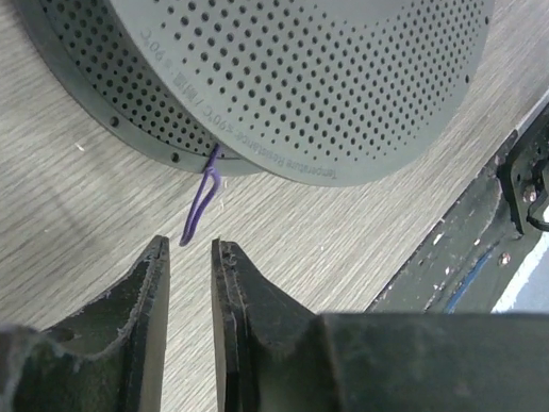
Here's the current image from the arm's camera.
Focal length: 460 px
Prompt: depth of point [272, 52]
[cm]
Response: Roughly 13.4 cm.

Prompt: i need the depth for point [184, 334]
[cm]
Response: Roughly 20.4 cm.

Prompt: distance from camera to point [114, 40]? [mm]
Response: Roughly 164 mm.

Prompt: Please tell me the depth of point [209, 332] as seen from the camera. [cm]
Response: Roughly 21.3 cm.

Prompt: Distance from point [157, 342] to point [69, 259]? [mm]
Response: Roughly 85 mm.

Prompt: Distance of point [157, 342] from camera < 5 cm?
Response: No.

